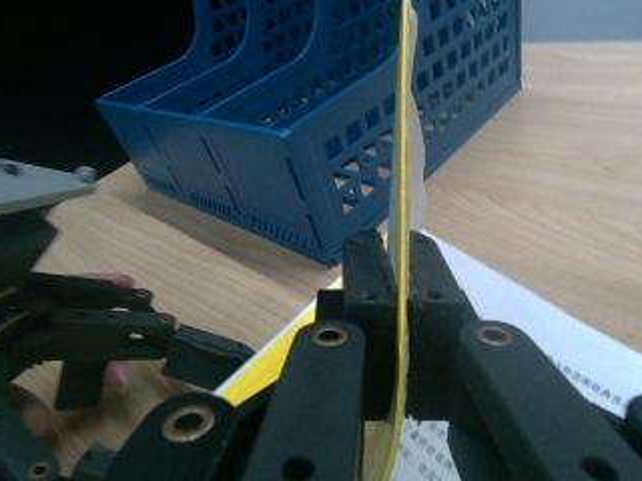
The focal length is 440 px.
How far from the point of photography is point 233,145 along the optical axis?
0.250 metres

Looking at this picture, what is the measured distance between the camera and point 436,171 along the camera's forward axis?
1.017ft

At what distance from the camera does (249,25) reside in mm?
414

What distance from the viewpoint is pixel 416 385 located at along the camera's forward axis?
7.8 cm

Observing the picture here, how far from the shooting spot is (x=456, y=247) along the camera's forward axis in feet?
0.798

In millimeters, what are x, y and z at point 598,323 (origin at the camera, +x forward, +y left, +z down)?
(182, -121, 36)

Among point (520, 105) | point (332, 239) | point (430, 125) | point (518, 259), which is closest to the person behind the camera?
point (518, 259)

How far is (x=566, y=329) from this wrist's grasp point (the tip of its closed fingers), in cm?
11.4

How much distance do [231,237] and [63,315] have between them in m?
0.144

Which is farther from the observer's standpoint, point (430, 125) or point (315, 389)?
point (430, 125)

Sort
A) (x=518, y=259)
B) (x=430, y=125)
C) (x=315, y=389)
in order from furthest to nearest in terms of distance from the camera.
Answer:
1. (x=430, y=125)
2. (x=518, y=259)
3. (x=315, y=389)

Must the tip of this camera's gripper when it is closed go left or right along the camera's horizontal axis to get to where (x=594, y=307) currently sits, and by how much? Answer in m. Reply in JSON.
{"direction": "right", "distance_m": 0.108}

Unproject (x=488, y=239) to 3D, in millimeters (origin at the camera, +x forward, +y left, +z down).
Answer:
(242, -95, -1)

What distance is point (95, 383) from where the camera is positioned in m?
0.207

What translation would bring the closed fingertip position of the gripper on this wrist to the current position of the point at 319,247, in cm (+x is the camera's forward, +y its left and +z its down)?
(14.5, 1.6, -0.2)

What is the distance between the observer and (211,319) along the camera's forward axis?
0.853 ft

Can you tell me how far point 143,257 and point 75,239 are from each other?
10.4cm

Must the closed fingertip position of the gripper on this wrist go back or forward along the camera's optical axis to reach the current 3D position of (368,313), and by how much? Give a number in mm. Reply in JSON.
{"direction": "back", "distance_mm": 35}

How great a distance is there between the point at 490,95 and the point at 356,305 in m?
0.317

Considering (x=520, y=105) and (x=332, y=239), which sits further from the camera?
(x=520, y=105)

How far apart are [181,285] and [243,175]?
0.287ft

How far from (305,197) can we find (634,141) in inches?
8.69

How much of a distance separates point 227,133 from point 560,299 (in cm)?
19.2

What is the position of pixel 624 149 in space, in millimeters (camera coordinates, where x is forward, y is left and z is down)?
(267, -196, -59)

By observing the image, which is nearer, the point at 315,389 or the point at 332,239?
the point at 315,389

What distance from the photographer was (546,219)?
240mm

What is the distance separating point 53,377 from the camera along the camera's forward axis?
259mm
